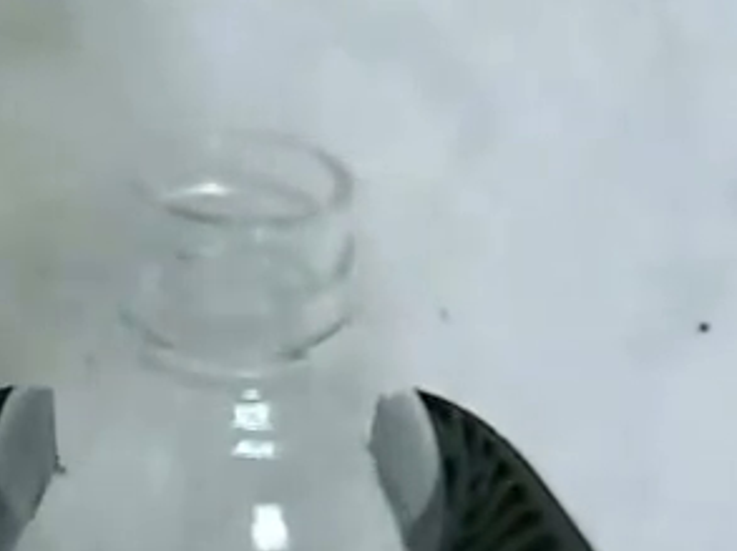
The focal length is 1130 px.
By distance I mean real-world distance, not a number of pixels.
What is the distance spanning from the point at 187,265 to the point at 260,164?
0.015 m

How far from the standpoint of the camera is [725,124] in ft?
0.423

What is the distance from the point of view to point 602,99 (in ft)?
0.417

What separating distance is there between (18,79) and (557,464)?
79 millimetres

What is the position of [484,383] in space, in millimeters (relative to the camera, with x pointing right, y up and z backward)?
(14, -13, -138)

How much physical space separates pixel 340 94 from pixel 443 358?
0.034 meters

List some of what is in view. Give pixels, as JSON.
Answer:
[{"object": "clear bottle", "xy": [240, 524]}]

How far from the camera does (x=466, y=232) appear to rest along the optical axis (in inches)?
5.17

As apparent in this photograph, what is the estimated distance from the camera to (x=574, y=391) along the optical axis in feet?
0.455

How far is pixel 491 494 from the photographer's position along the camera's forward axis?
11.7 cm

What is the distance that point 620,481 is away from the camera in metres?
0.143

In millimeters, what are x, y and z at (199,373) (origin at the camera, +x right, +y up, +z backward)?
(-21, -12, -137)

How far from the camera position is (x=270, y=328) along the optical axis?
135 mm

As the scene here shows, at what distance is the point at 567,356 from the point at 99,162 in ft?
0.194

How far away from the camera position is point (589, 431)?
0.141 m
